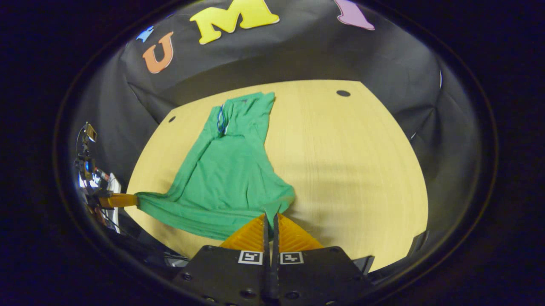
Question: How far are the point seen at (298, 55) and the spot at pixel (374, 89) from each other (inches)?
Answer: 14.8 inches

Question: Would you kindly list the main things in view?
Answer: A green garment, a table, colourful letters, dark cloth walls and gripper jaws

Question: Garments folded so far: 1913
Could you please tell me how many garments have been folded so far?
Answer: So far, 1913 garments have been folded.

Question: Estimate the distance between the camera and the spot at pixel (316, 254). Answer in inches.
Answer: 2.4 inches

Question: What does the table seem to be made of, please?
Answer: Pale wood or wood laminate

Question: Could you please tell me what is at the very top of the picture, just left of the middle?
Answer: It is a yellow letter M.

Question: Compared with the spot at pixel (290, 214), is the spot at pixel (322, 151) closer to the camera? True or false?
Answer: False

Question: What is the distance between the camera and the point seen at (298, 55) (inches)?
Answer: 14.9 inches

